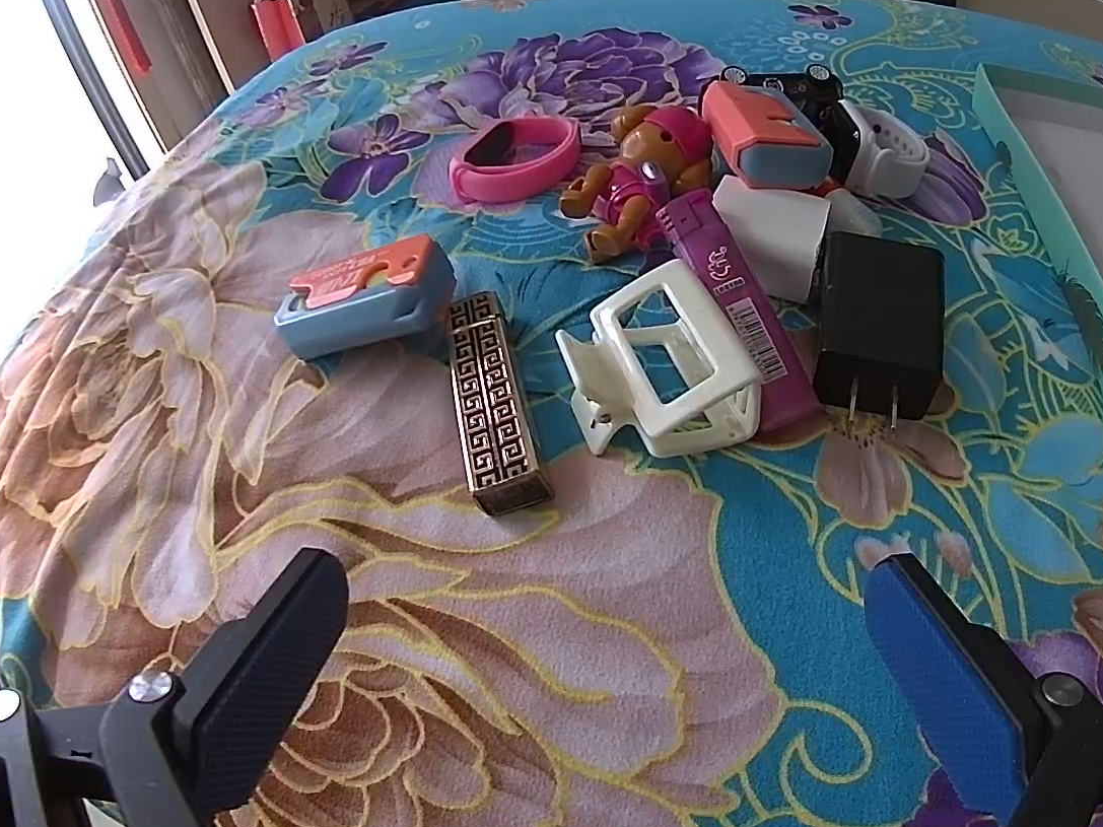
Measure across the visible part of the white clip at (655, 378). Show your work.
Actual size ≈ 5.2 cm
Opposite edges: (606, 299), (700, 451)
Size in pixels = sqrt((700 - 606)^2 + (451 - 299)^2) = 179 px
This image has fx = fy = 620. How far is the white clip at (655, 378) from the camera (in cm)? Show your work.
Depth = focal length * actual size / size in pixels = 620 * 5.2 / 179 = 18.0 cm
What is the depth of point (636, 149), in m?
0.24
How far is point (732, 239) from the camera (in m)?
0.19
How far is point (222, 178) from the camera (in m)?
0.32
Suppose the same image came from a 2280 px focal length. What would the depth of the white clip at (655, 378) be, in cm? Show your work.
Depth = focal length * actual size / size in pixels = 2280 * 5.2 / 179 = 66.2 cm
